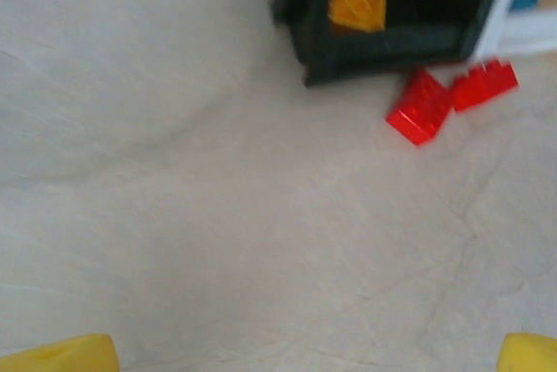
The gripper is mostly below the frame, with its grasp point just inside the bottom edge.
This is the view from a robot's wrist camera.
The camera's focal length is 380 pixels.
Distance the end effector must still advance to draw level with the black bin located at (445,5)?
About 22 cm.
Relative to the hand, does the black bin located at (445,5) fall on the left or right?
Right.
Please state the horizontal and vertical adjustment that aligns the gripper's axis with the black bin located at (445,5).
Right by 9 cm, then up by 8 cm.
